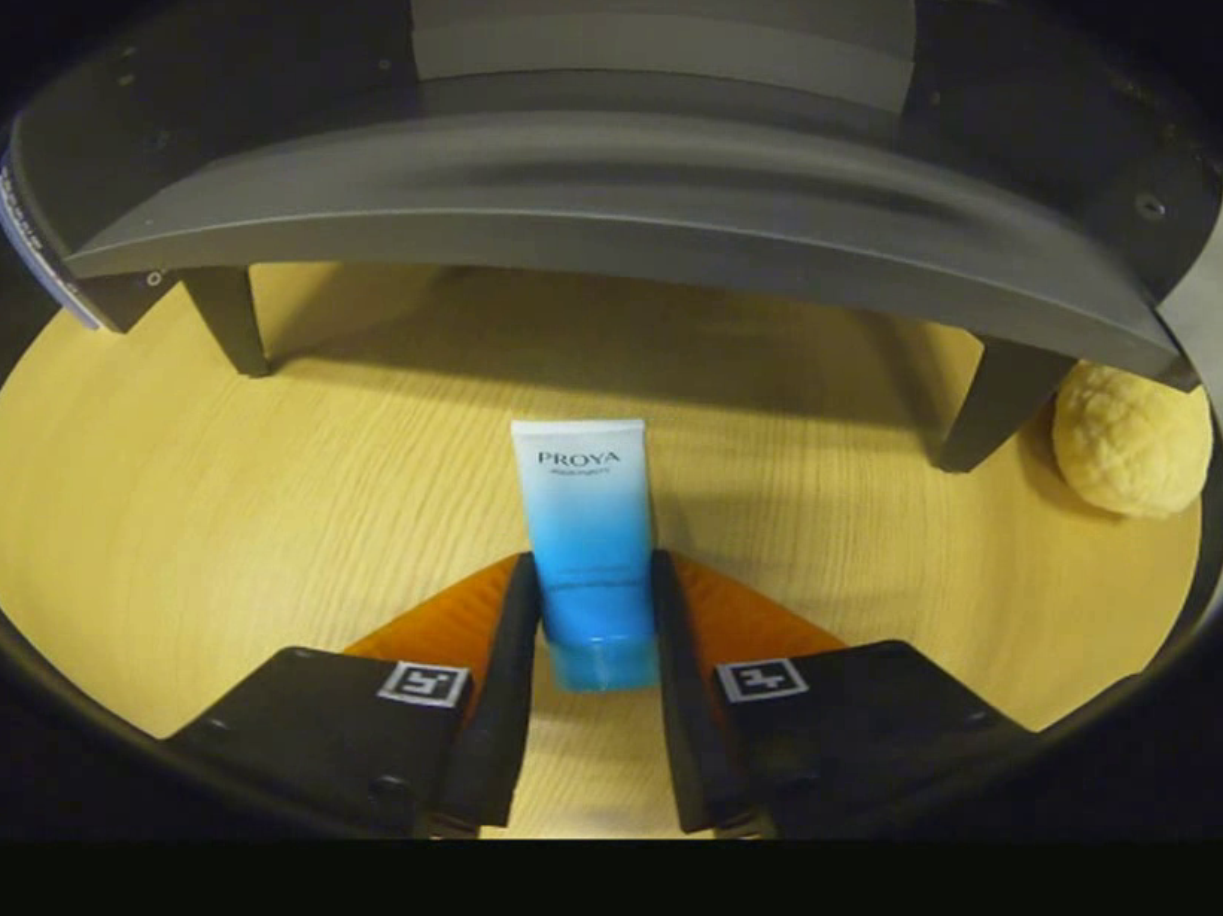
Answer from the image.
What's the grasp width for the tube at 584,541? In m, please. About 0.034 m across.
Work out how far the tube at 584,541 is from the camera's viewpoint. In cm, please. It's roughly 12.7 cm from the lens.
